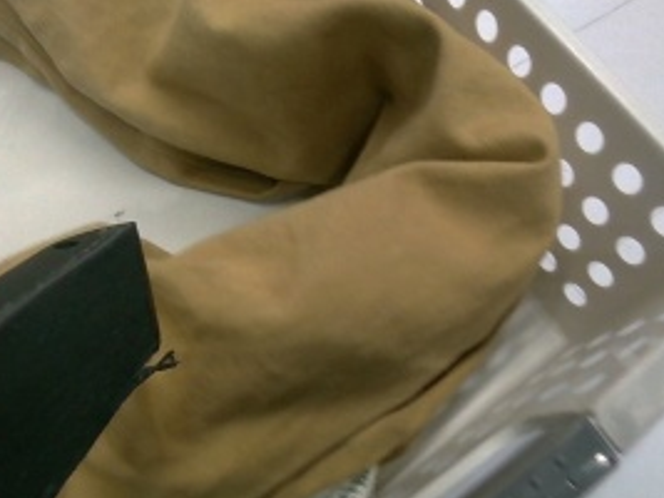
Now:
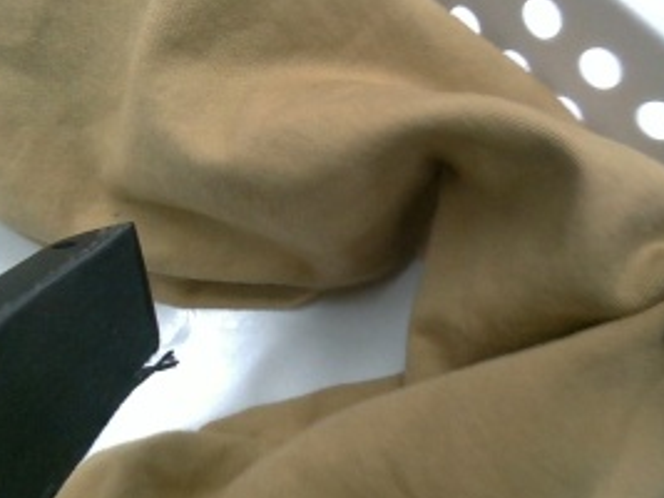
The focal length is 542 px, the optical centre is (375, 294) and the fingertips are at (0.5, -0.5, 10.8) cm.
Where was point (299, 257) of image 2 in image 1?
[269, 135]
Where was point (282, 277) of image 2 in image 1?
[258, 162]
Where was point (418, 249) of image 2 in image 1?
[356, 158]
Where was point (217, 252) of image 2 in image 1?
[213, 129]
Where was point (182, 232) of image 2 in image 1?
[191, 109]
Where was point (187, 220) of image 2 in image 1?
[196, 97]
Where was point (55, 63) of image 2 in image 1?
out of view
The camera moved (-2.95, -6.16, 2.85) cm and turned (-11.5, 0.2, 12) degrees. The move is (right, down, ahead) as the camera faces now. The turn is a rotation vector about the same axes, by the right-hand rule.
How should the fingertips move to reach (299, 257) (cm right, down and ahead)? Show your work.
Same point in image 1: (269, 135)
Lens distortion: small
Without the rotation = (269, 135) rotated by (11.5, -0.2, -12) degrees = (213, 37)
Shift in y = 37 - 257 = -220 px
Pixels from centre = 37 - 294 = -257 px
Depth = (focal length * move down - pixels from centre * move ahead) / shift = (542 * (-6.16) - (-257) * 2.85) / (-220) = (-3338.72 - (-732.45)) / (-220) = -2606.27 / (-220) = 11.8 cm
Right of the camera = (x - centre x) * depth / focal length = (299 - 375) * 11.8 / 542 = -1.7 cm
Down from the camera = (y - centre y) * depth / focal length = (257 - 294) * 11.8 / 542 = -0.8 cm
Offset = (right, down, depth) - fingertips = (-1.7, -0.8, 11.8) - (0.5, -0.5, 10.8) = (-2.2, -0.3, 1.0) cm
Between the fingers? maybe
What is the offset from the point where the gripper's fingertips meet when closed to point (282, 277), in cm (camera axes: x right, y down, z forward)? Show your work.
Same point in image 1: (258, 162)
Lens distortion: small
Without the rotation = (258, 162) rotated by (11.5, -0.2, -12) degrees = (209, 70)
Shift in y = 70 - 277 = -207 px
Pixels from centre = 70 - 294 = -224 px
Depth = (focal length * move down - pixels from centre * move ahead) / shift = (542 * (-6.16) - (-224) * 2.85) / (-207) = (-3338.72 - (-638.4)) / (-207) = -2700.32 / (-207) = 13.0 cm
Right of the camera = (x - centre x) * depth / focal length = (282 - 375) * 13.0 / 542 = -2.2 cm
Down from the camera = (y - centre y) * depth / focal length = (277 - 294) * 13.0 / 542 = -0.4 cm
Offset = (right, down, depth) - fingertips = (-2.2, -0.4, 13.0) - (0.5, -0.5, 10.8) = (-2.7, 0.1, 2.2) cm
Between the fingers? no
